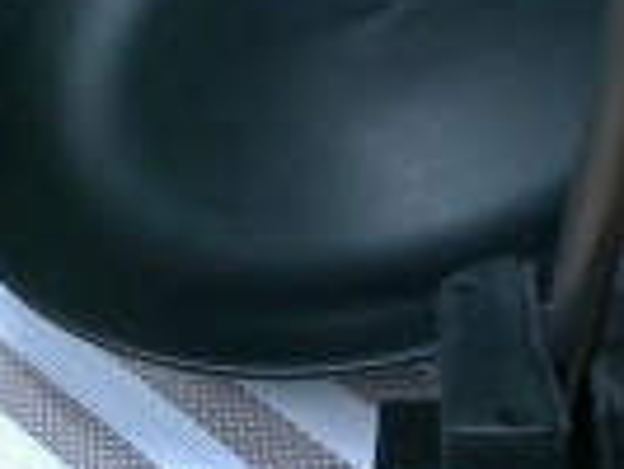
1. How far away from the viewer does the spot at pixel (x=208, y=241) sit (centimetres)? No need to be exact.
22 centimeters.
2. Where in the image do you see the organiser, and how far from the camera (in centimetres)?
I don't see any organiser in this image.
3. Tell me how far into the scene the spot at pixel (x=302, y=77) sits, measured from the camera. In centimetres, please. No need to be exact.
25 centimeters.
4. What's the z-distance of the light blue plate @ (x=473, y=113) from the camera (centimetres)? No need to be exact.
I don't see the light blue plate anywhere in the frame.
